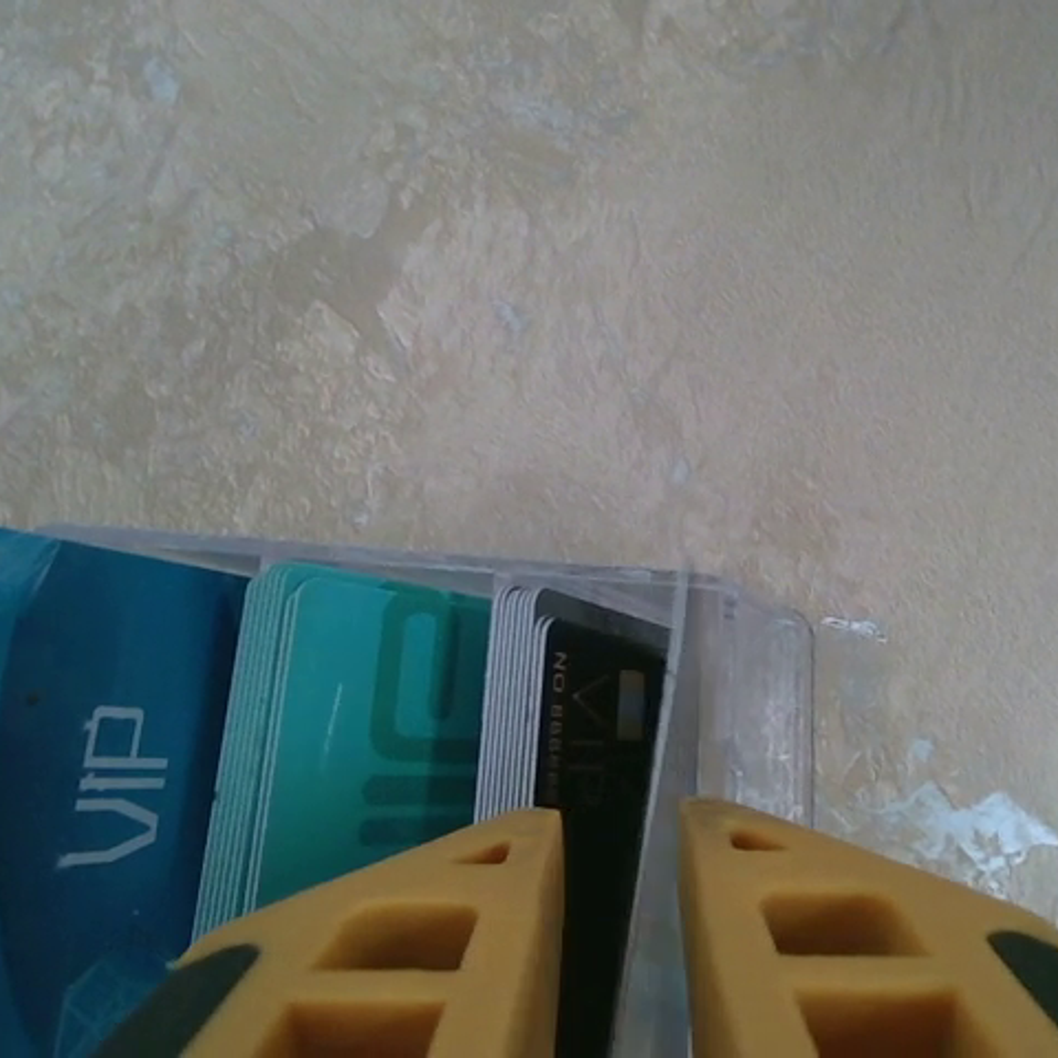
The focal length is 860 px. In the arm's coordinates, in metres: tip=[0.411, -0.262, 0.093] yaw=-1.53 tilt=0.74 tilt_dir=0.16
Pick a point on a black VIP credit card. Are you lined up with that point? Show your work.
Black VIP credit card: at (602, 682)
Spot straight below the gripper: (640, 818)
Error right in the image ≈ -0.005 m
Error up in the image ≈ 0.020 m
Image right, in the arm's axes = (cos(yaw), sin(yaw)) = (cos(-1.53), sin(-1.53)) = (0.041, -0.999)
Image up, in the arm's axes = (-sin(yaw), cos(yaw)) = (0.999, 0.041)
Move = error right × image right + error up × image up = -0.005 × (0.041, -0.999) + 0.020 × (0.999, 0.041) = (0.020, 0.006) m
New position = tip + move = (0.411, -0.262) + (0.020, 0.006) = (0.431, -0.256) m
Distance to move = √(0.020² + 0.006²) = 0.021 m
Lined up (within 0.02 m)? 0.021 ≥ 0.02, so no
